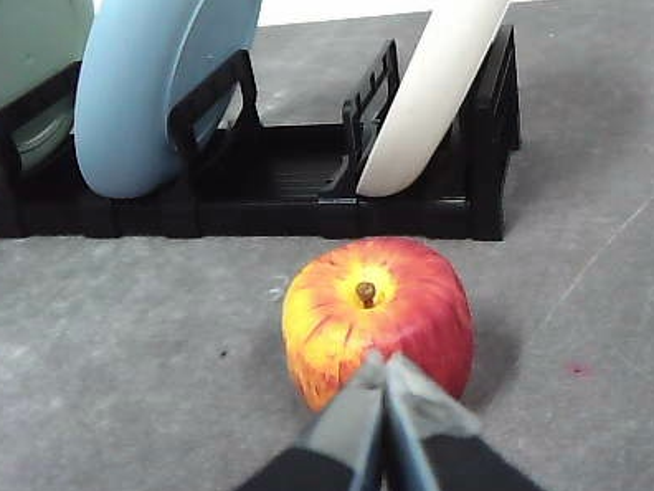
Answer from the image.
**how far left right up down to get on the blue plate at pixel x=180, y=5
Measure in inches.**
Correction is 3.9 inches to the left and 1.8 inches up.

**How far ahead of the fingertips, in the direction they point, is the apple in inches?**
Approximately 5.0 inches.

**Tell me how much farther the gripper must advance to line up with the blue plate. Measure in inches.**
Something like 10.4 inches.

